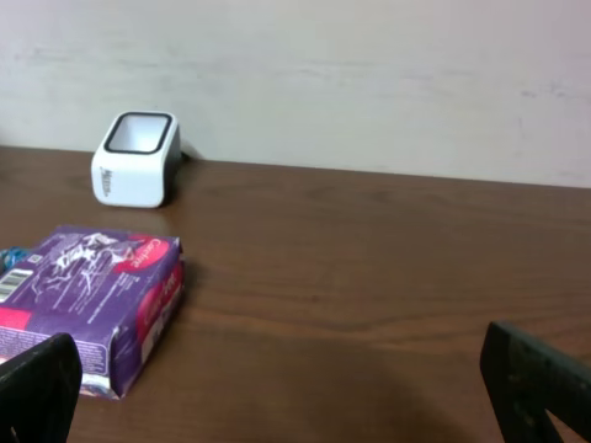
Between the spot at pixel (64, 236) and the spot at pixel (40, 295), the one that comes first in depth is the spot at pixel (40, 295).
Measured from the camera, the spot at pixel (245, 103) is 56.8 centimeters away.
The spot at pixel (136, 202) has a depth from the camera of 47.0 centimeters.
